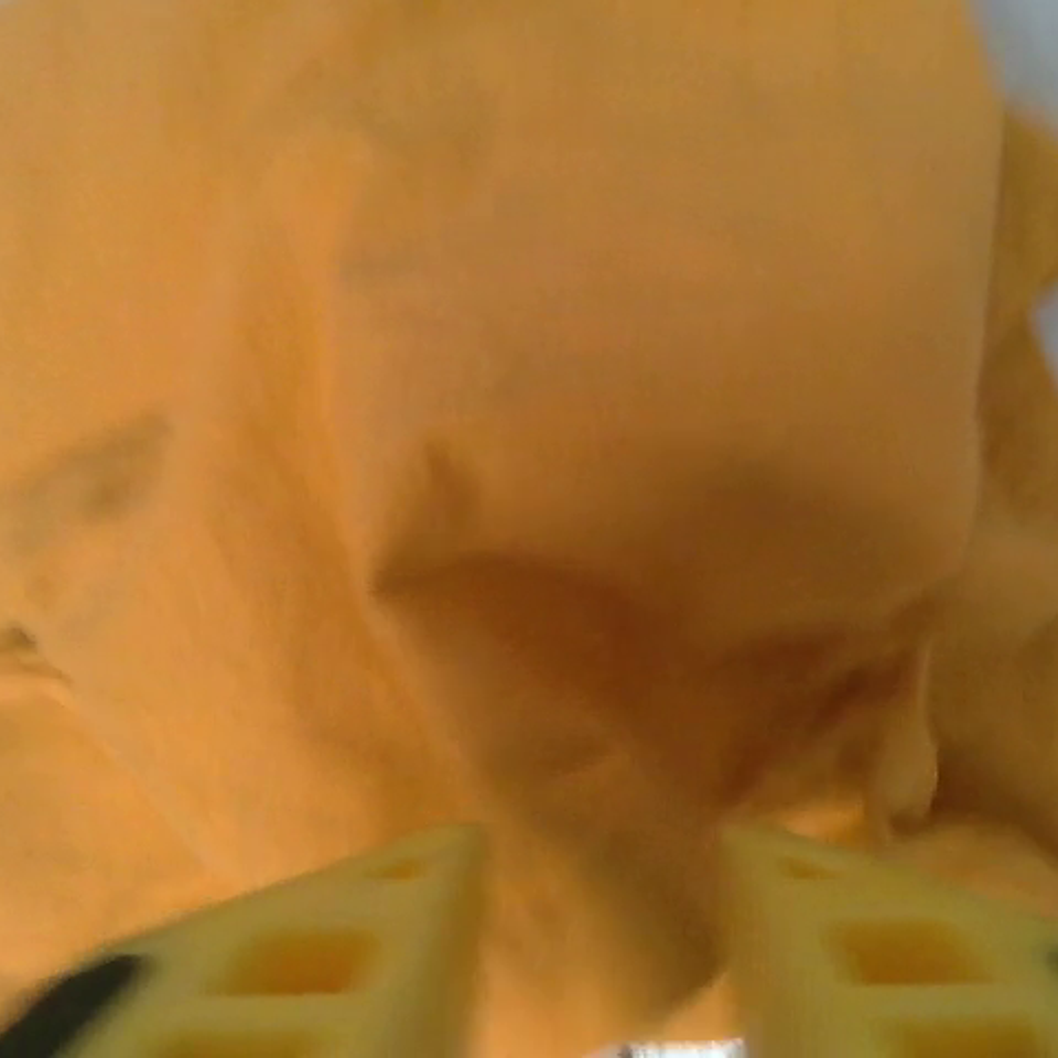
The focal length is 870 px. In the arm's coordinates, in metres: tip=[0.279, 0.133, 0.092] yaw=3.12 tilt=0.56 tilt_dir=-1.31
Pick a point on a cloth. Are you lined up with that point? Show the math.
Cloth: at (514, 417)
Going straight down, the gripper lands at: (635, 815)
Offset right in the picture ≈ -0.017 m
Offset up in the picture ≈ 0.056 m
Picture right, in the arm's axes = (cos(yaw), sin(yaw)) = (cos(3.12), sin(3.12)) = (-1.000, 0.022)
Picture up, in the arm's axes = (-sin(yaw), cos(yaw)) = (-0.022, -1.000)
Move = offset right * picture right + offset up * picture up = -0.017 * (-1.000, 0.022) + 0.056 * (-0.022, -1.000) = (0.016, -0.056) m
New position = tip + move = (0.279, 0.133) + (0.016, -0.056) = (0.295, 0.077) m
Length of the move = sqrt(0.016^2 + (-0.056)^2) = 0.058 m
Lined up (within 0.02 m)? 0.058 >= 0.02, so no
